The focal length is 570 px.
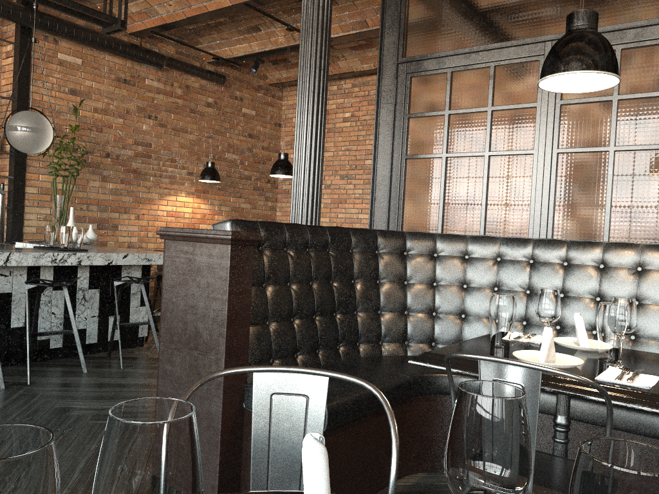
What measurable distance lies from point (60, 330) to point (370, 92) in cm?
546

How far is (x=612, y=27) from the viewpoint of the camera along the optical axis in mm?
3373

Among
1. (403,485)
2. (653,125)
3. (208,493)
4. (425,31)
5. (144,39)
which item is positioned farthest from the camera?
(144,39)

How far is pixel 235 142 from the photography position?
8549mm

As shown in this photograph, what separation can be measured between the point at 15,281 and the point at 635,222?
14.3ft

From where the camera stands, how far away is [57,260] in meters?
4.47

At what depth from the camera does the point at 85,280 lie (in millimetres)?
4884

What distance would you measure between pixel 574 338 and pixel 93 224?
584 centimetres

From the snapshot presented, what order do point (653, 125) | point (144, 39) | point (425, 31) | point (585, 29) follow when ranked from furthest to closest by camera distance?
1. point (144, 39)
2. point (425, 31)
3. point (653, 125)
4. point (585, 29)

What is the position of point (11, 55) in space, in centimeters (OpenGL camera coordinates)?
(-340, 205, -611)

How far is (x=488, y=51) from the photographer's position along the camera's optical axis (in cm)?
383

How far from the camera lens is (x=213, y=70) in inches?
297

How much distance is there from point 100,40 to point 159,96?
3.69 feet

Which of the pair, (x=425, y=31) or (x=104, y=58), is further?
(x=104, y=58)

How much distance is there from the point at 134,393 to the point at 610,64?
134 inches

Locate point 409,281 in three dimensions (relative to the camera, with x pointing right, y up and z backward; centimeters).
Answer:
(47, -20, -335)

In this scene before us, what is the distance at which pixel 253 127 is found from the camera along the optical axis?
8858 millimetres

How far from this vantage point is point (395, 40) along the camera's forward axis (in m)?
4.28

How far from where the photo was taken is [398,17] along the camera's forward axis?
4.26 meters

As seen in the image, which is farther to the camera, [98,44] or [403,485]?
[98,44]

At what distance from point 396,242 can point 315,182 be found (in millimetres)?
700

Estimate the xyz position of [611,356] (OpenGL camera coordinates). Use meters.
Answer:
(1.02, -0.39, -2.06)

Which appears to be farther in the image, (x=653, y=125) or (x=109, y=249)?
(x=109, y=249)
